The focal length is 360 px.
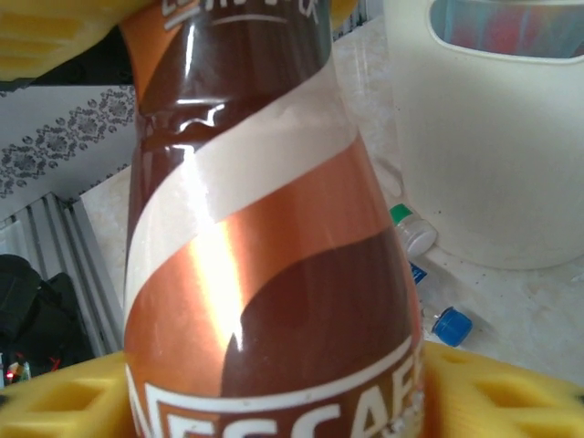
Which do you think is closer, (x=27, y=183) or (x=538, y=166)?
(x=538, y=166)

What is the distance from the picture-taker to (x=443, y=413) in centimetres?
6.6

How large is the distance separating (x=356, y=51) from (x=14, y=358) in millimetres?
731

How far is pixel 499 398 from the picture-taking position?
63 mm

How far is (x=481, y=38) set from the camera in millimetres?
199

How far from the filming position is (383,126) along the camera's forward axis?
1.794ft

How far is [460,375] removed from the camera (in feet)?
0.23

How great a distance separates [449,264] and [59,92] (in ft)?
2.06

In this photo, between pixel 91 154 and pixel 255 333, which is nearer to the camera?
pixel 255 333

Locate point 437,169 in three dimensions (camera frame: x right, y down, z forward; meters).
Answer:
(0.125, -0.046, 0.308)

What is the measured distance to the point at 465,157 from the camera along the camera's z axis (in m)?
0.27

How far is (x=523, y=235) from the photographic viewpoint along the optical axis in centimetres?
31.3

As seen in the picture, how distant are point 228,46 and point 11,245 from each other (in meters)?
0.70

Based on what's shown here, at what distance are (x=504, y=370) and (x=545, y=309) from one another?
0.34 metres

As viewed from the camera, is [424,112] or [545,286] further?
[545,286]

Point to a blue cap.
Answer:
(452, 326)

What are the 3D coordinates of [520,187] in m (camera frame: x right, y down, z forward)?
(0.171, -0.026, 0.266)

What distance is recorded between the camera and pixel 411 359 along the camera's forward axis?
0.06 meters
